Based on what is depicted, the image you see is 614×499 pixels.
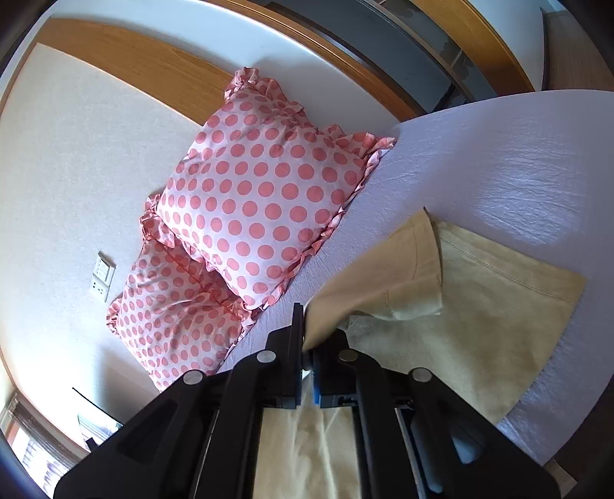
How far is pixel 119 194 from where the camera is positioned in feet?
1.679

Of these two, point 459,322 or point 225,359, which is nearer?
point 459,322

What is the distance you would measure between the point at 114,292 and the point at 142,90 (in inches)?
25.03

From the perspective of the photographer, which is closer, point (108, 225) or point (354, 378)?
point (354, 378)

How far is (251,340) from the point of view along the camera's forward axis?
1.401 ft

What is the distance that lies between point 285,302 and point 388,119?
0.556m

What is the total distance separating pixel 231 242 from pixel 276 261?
0.087 meters

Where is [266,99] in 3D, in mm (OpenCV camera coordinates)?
(-89, -329, 439)

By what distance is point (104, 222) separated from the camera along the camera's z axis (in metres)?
0.521

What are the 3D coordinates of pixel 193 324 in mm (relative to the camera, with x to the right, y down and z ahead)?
(-281, 187, 523)

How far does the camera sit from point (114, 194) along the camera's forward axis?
50.7 cm

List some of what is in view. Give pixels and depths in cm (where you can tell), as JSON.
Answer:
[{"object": "pant leg", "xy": [383, 276]}, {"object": "sheet", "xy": [499, 160], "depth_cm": 15.0}]

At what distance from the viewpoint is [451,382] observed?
101 mm

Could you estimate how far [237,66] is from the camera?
1.540ft

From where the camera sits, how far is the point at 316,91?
518mm

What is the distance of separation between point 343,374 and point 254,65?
67.9 centimetres

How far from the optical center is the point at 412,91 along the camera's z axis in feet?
5.781

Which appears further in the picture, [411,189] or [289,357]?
[411,189]
